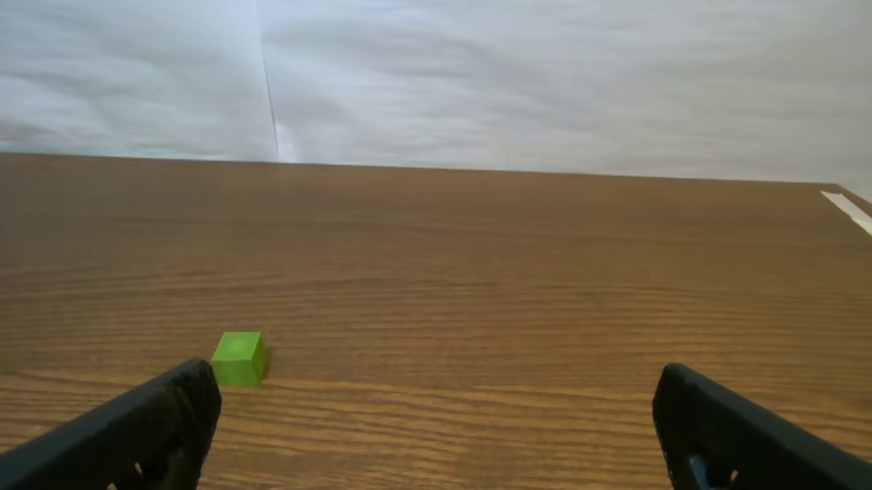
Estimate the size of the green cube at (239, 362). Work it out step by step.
Actual size ≈ 3.6 cm
Edges: (239, 332), (239, 385)
Size in the image = 385 - 332 = 53 px
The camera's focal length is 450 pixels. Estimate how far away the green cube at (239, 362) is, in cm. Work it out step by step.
Depth = focal length * actual size / size in the image = 450 * 3.6 / 53 = 30.6 cm
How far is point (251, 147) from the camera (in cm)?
63.2
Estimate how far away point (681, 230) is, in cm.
50.6
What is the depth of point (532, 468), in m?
0.260
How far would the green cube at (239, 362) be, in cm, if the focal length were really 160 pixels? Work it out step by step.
Depth = focal length * actual size / size in the image = 160 * 3.6 / 53 = 10.9 cm
